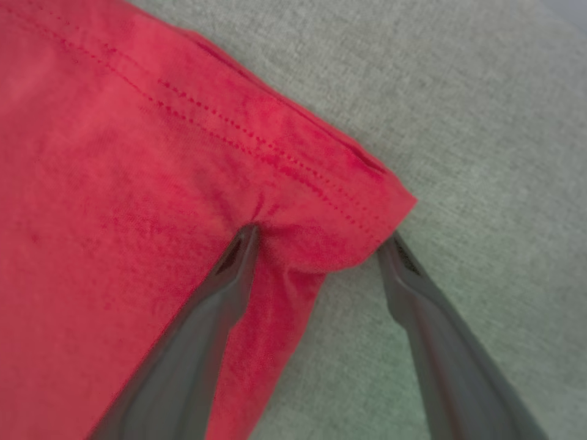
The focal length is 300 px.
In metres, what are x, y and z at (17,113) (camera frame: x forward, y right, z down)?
(0.106, -0.097, -0.037)

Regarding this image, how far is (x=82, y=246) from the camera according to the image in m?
0.11

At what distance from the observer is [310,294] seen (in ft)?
0.36

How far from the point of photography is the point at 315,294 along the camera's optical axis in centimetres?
10.9

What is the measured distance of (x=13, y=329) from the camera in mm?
109

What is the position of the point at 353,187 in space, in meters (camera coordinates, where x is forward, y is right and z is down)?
(0.096, 0.020, -0.011)

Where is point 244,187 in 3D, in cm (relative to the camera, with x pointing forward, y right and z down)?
(10.5, -1.7, -1.1)

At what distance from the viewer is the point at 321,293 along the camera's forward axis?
111mm

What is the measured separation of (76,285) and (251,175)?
7.5cm

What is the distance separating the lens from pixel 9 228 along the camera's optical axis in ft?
0.35

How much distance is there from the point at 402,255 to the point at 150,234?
85 mm

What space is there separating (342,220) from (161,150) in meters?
0.07

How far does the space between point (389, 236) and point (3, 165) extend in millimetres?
136

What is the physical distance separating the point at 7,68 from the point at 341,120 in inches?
4.67

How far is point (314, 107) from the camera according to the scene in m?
0.10

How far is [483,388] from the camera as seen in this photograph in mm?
55

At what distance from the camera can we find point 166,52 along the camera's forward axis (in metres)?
0.10
